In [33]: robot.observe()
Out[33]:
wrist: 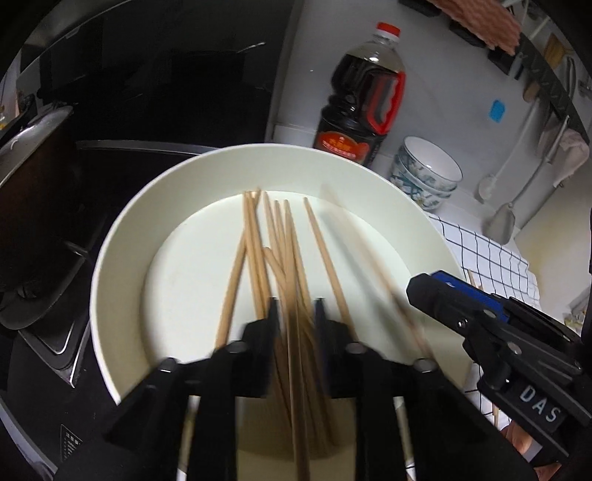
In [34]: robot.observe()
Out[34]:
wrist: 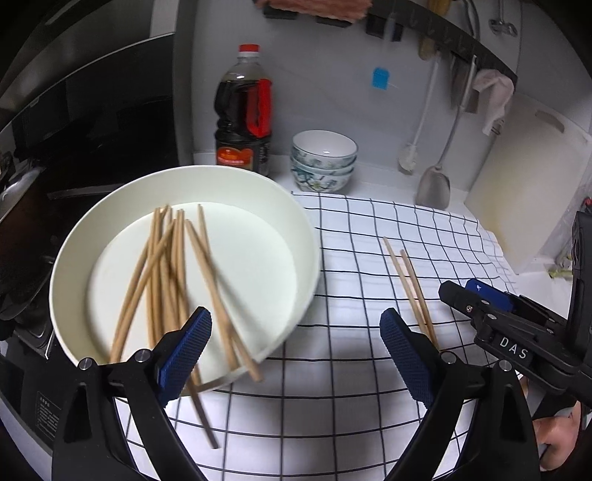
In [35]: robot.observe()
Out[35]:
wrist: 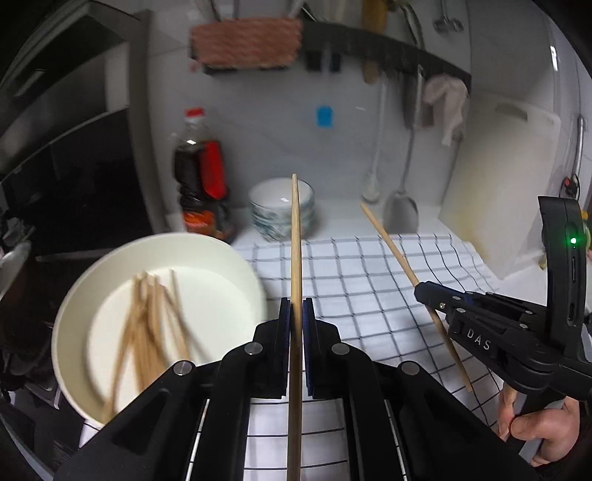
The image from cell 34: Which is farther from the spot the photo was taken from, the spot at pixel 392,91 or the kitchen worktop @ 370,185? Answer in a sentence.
For the spot at pixel 392,91 versus the kitchen worktop @ 370,185, the deeper object is the kitchen worktop @ 370,185.

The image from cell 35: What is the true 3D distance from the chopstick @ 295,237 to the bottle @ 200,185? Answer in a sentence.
The Euclidean distance from the chopstick @ 295,237 to the bottle @ 200,185 measures 0.270 m.

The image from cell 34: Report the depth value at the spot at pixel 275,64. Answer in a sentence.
The spot at pixel 275,64 has a depth from the camera of 0.315 m.

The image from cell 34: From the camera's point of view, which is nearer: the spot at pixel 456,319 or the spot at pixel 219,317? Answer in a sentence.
Looking at the spot at pixel 456,319 and the spot at pixel 219,317, the camera sits closer to the spot at pixel 219,317.

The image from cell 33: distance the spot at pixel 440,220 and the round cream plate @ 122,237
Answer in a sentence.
The real-world distance between the spot at pixel 440,220 and the round cream plate @ 122,237 is approximately 0.421 m.

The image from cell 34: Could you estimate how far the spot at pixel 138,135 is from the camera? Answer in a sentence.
In camera coordinates, the spot at pixel 138,135 has a depth of 0.305 m.

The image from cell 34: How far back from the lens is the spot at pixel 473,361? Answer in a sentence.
From where the picture was taken, the spot at pixel 473,361 is about 0.202 m away.

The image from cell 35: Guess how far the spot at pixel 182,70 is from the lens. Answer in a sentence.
The depth of the spot at pixel 182,70 is 0.292 m.

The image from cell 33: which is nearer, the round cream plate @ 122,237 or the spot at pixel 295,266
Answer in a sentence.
The round cream plate @ 122,237 and the spot at pixel 295,266 differ in depth, and the closer of them is the round cream plate @ 122,237.

